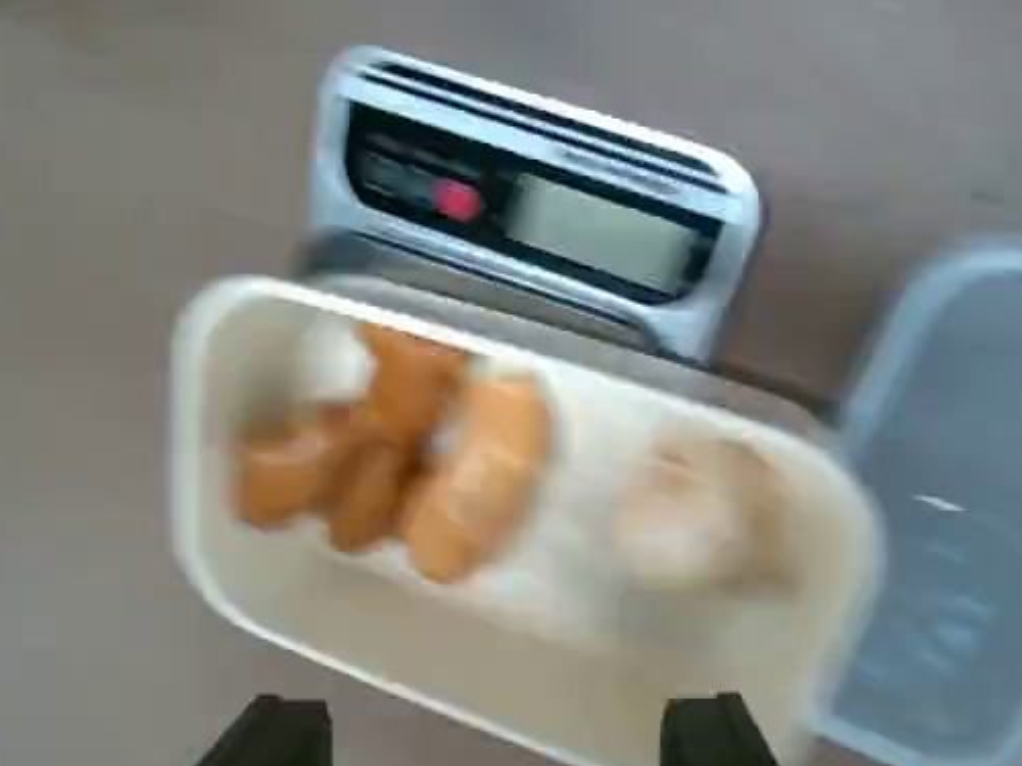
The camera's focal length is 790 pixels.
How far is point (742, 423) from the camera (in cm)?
18.4
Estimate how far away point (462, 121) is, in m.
0.258
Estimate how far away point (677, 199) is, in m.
0.245
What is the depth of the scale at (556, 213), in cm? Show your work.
Actual span ~ 15.5 cm
Edges: (314, 157), (752, 252)
Span in the image = sqrt((752 - 314)**2 + (252 - 157)**2) = 448 px
Depth = focal length * actual span / span in the image = 790 * 15.5 / 448 = 27.3 cm
